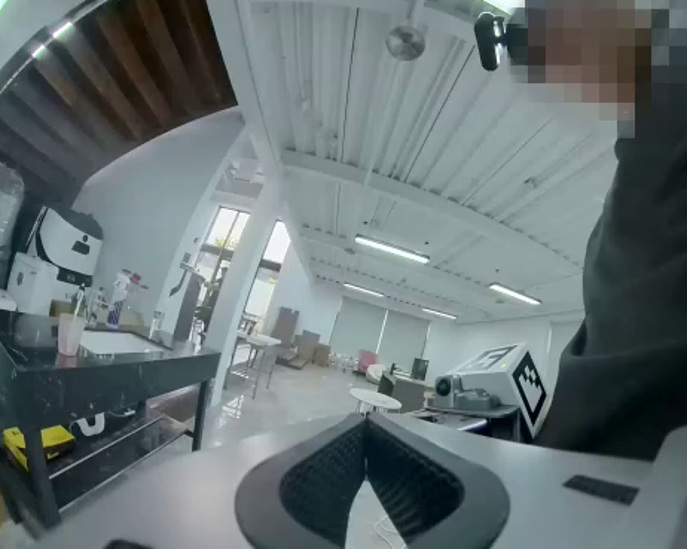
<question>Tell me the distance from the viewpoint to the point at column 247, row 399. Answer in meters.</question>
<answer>About 2.537 m.</answer>
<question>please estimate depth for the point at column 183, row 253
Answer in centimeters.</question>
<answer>About 156.4 cm.</answer>
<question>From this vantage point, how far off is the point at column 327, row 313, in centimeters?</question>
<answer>About 488.3 cm.</answer>
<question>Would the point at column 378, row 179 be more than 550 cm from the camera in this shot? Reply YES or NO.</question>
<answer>NO.</answer>
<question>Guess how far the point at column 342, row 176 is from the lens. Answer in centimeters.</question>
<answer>About 233.9 cm.</answer>
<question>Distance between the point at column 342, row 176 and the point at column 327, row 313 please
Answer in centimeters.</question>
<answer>About 319.4 cm.</answer>
